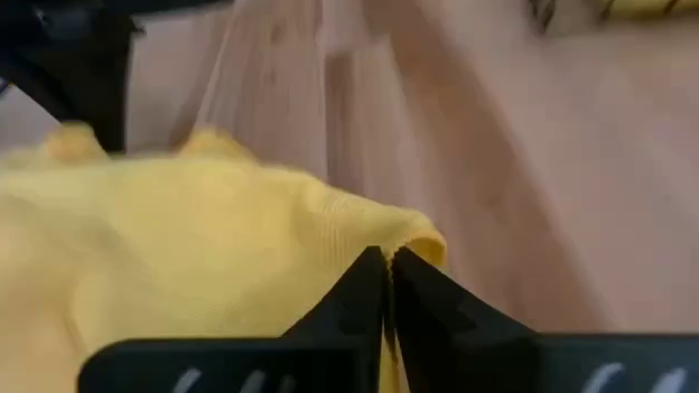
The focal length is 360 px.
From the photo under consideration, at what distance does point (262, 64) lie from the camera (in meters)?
0.257

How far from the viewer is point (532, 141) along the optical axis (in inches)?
6.19

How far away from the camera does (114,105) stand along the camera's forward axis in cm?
18.8

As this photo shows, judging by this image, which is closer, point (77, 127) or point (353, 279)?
point (353, 279)

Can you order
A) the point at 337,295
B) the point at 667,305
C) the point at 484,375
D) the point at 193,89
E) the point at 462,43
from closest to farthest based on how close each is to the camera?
the point at 484,375 → the point at 337,295 → the point at 667,305 → the point at 462,43 → the point at 193,89

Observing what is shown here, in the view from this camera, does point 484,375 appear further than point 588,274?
No

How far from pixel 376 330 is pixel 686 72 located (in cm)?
19.4

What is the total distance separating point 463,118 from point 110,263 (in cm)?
17.0

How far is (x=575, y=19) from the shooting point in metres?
0.204

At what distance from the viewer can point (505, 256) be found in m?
0.128

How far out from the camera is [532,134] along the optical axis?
0.160m

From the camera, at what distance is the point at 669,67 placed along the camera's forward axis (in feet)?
0.540

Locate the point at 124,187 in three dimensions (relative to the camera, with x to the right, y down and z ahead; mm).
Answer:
(-100, -4, 162)

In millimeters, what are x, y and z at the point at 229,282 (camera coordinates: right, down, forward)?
(-47, 34, 142)

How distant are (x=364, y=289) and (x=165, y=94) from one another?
0.252 metres

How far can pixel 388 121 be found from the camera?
0.188m

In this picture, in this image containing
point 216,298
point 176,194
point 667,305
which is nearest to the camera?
point 667,305

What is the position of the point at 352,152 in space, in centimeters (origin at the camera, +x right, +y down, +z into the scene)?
(0.1, -2.1, 18.0)

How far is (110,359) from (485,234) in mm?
125

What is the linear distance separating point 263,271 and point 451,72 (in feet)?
0.478

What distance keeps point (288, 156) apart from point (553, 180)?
0.405 ft

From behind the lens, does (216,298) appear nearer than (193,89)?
Yes

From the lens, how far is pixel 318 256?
0.461 feet
